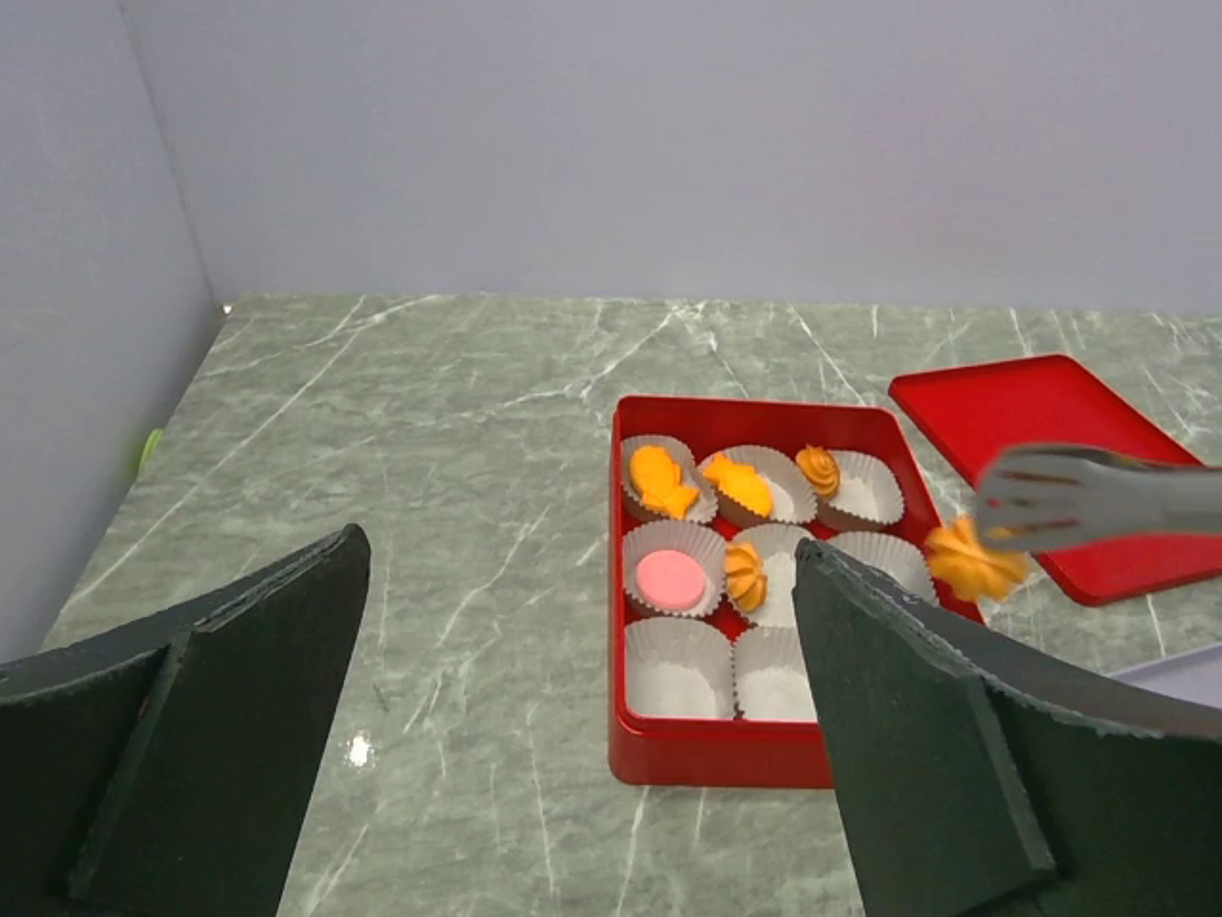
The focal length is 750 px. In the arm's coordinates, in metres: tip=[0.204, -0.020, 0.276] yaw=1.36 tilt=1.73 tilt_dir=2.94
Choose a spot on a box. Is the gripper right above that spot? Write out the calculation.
Box: at (736, 751)
Spot straight below the gripper: below the picture
Offset right in the picture: about 0.083 m
Offset up in the picture: about 0.078 m
Picture right, in the arm's axes = (cos(yaw), sin(yaw)) = (cos(1.36), sin(1.36)) = (0.209, 0.978)
Picture up, in the arm's axes = (-sin(yaw), cos(yaw)) = (-0.978, 0.209)
Move = offset right * picture right + offset up * picture up = 0.083 * (0.209, 0.978) + 0.078 * (-0.978, 0.209) = (-0.059, 0.097) m
Goal = tip + move = (0.204, -0.020) + (-0.059, 0.097) = (0.145, 0.077) m
Distance to move = sqrt((-0.059)^2 + 0.097^2) = 0.114 m
Lined up (within 0.02 m)? 0.114 >= 0.02, so no
